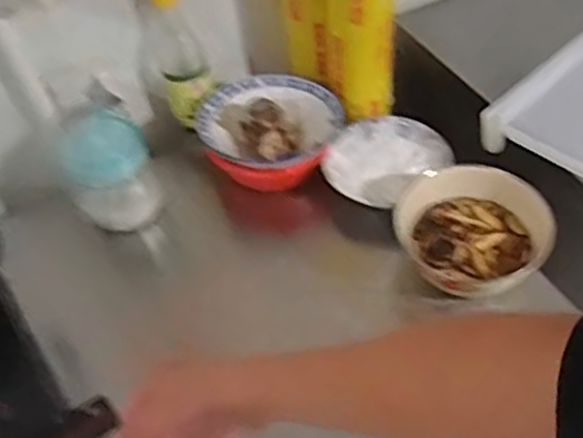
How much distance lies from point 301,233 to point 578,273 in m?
0.50

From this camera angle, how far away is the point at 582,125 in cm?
131.1

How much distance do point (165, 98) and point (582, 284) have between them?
0.75 m

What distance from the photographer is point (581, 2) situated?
125.6 centimetres

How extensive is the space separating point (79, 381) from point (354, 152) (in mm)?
515

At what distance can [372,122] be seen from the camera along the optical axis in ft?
3.44

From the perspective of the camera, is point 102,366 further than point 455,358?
Yes

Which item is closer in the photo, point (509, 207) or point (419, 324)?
point (419, 324)

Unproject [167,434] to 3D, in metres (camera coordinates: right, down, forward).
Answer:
(-0.079, 0.146, 0.485)

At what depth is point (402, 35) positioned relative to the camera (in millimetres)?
1145

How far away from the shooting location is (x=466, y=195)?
908mm

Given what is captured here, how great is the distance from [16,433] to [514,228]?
633 millimetres

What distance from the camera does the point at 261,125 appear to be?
3.216 ft

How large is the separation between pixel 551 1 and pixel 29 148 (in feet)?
3.02

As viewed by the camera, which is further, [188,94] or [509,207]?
[188,94]

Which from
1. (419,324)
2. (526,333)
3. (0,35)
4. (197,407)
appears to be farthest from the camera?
(0,35)

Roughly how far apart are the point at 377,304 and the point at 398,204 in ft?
0.45

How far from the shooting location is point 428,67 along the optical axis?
1.15 metres

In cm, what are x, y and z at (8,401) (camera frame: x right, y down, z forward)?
(-28.2, 19.1, 78.1)

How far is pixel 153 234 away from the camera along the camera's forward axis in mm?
1012

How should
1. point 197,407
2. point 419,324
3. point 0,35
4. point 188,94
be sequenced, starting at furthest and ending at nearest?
point 188,94 > point 0,35 > point 197,407 > point 419,324

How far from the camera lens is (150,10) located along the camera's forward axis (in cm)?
98.5

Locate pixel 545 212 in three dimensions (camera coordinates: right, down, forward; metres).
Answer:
(0.332, -0.010, 0.860)
